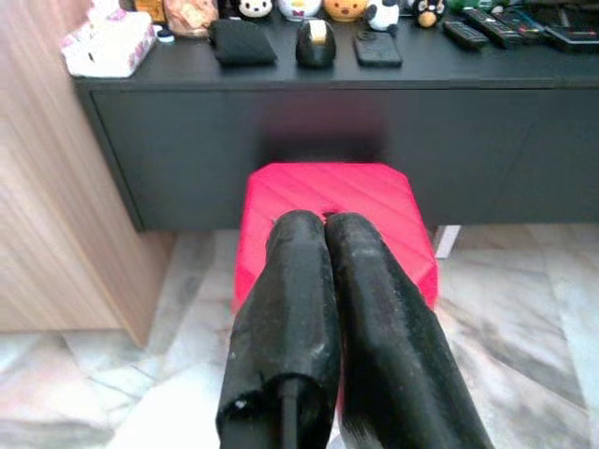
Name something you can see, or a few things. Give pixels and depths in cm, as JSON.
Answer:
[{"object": "seat", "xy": [327, 191], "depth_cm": 58.1}]

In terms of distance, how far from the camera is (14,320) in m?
0.76

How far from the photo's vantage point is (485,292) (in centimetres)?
96.6

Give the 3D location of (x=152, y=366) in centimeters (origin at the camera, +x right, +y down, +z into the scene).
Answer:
(-31.6, 31.2, 83.1)

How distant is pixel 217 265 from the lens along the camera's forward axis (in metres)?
1.03

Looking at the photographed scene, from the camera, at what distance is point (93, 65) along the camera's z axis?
572mm

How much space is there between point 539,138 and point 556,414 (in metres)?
0.55

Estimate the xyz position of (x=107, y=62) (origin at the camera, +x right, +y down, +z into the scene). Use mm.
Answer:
(-286, -248, 571)

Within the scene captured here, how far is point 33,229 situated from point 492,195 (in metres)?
0.84

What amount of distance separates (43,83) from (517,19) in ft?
2.91

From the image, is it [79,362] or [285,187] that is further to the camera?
[79,362]

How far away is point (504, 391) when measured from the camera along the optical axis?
0.79m

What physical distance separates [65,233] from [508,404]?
894 millimetres

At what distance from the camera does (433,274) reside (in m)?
0.48

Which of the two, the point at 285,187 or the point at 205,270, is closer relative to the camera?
the point at 285,187

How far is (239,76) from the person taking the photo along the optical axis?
60.2 cm

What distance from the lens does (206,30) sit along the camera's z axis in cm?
72.3

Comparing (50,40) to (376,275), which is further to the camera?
(50,40)
